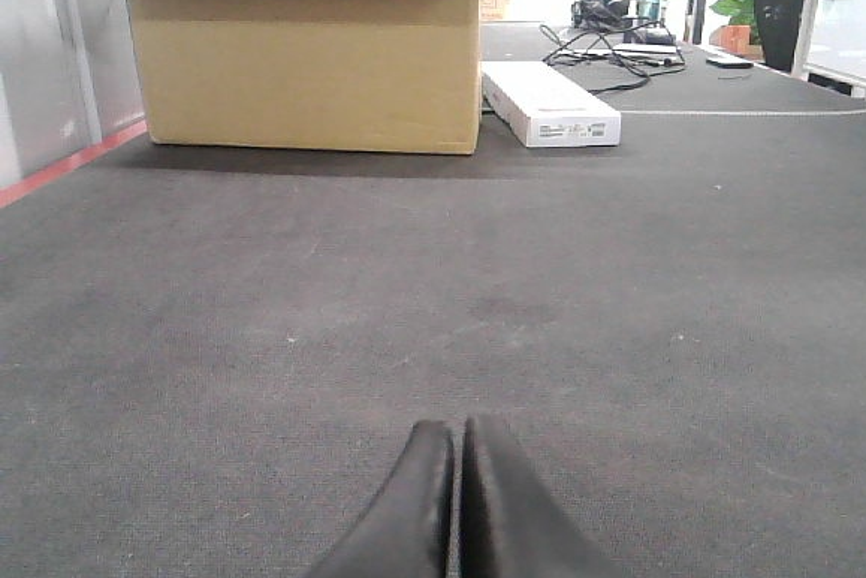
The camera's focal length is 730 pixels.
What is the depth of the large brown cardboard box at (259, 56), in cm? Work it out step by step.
Actual size ≈ 45.0 cm
Edge pixels: (135, 56), (479, 56)
Apparent size = 479 - 135 = 344 px
Depth = focal length * actual size / apparent size = 730 * 45.0 / 344 = 95.5 cm
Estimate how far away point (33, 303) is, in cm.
57.4
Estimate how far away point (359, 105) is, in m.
0.984
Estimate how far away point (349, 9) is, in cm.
93.1
